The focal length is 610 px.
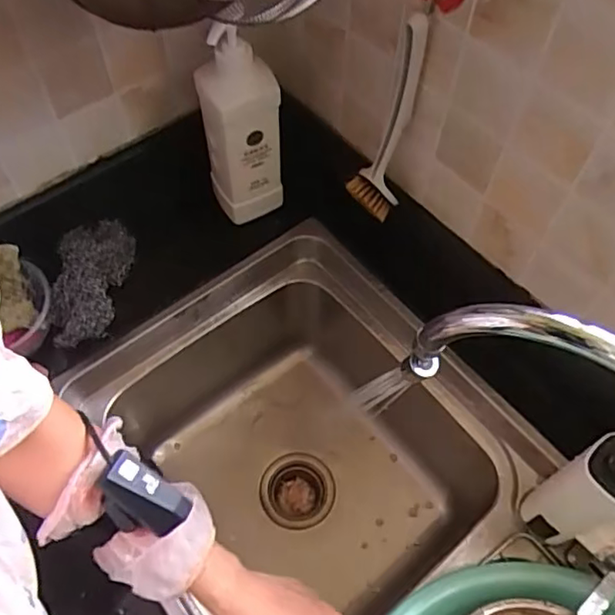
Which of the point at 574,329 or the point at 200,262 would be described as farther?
the point at 200,262

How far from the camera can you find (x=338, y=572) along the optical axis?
32.77 inches

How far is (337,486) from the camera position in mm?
899

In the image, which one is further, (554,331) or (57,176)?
(57,176)

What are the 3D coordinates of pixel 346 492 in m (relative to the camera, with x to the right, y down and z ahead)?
(0.057, 0.272, 0.893)

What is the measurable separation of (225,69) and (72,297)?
0.319m

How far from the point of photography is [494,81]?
0.551 m

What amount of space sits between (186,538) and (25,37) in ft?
1.629

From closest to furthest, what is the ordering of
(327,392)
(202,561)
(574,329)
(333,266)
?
1. (574,329)
2. (202,561)
3. (333,266)
4. (327,392)

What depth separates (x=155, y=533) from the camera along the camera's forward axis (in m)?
0.464

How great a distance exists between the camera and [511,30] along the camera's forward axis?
508mm

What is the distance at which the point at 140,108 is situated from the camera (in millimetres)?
727

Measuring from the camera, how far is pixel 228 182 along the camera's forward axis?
771 mm

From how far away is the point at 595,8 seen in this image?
1.423 feet

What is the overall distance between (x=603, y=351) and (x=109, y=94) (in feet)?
1.913

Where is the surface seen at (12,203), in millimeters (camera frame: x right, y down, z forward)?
(-350, -124, 720)

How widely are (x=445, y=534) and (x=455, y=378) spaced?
25.5 centimetres

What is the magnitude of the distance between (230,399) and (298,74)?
0.498 m

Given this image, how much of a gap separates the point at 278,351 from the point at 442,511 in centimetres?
34.2

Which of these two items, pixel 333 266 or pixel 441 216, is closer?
pixel 441 216

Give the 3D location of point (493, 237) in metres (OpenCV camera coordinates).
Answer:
(0.202, -0.076, 0.658)

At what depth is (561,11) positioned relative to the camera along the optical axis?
0.454 metres

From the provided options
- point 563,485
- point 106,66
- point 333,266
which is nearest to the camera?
point 563,485
